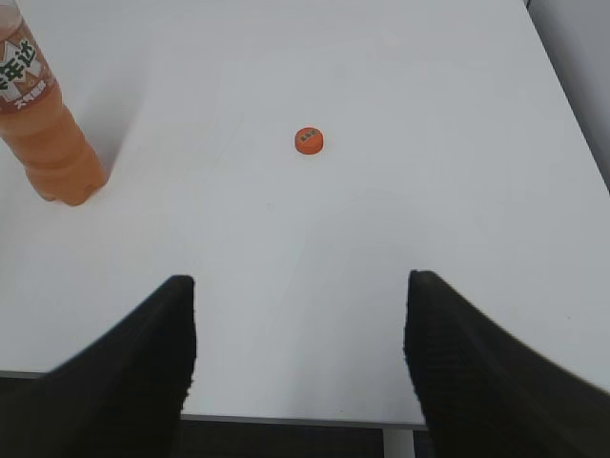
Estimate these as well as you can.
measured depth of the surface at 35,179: 39.8 cm.
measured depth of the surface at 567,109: 50.1 cm.
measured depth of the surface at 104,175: 44.0 cm.
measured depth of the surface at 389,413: 32.6 cm.
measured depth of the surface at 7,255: 39.4 cm.
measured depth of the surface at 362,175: 44.8 cm.
